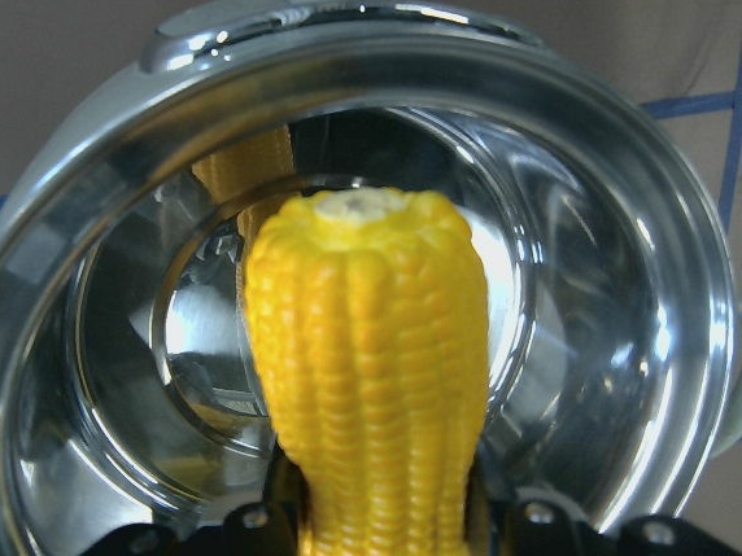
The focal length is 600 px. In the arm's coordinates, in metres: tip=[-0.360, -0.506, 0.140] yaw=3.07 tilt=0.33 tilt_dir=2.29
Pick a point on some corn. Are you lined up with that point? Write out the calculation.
Corn: pixel (366, 289)
Going straight down, the gripper lands at: (376, 462)
Offset right in the image ≈ -0.010 m
Offset up in the image ≈ 0.061 m
Image right, in the arm's axes = (cos(yaw), sin(yaw)) = (cos(3.07), sin(3.07)) = (-0.997, 0.072)
Image up, in the arm's axes = (-sin(yaw), cos(yaw)) = (-0.072, -0.997)
Move = offset right × image right + offset up × image up = -0.010 × (-0.997, 0.072) + 0.061 × (-0.072, -0.997) = (0.006, -0.062) m
New position = tip + move = (-0.360, -0.506) + (0.006, -0.062) = (-0.354, -0.568) m
Length of the move = √(0.006² + (-0.062)²) = 0.062 m
Lined up (within 0.02 m)? 0.062 ≥ 0.02, so no
